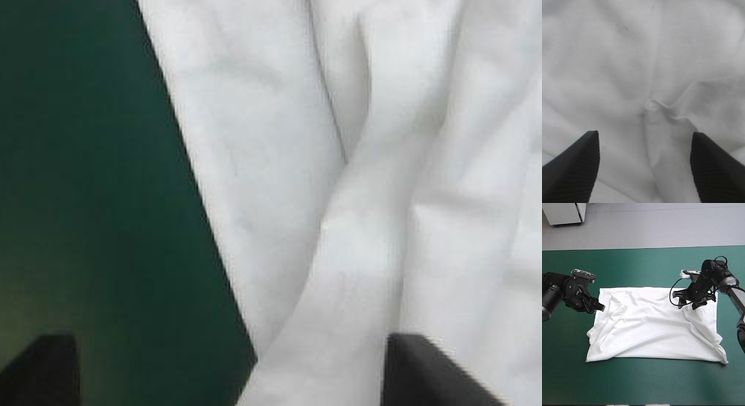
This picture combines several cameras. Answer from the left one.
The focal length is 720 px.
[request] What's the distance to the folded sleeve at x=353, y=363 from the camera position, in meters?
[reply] 0.24 m
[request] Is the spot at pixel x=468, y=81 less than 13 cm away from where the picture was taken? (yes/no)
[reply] No
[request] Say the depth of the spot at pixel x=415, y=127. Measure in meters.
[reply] 0.23 m
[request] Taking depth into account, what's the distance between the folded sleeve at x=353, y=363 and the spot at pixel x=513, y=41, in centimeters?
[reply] 11 cm
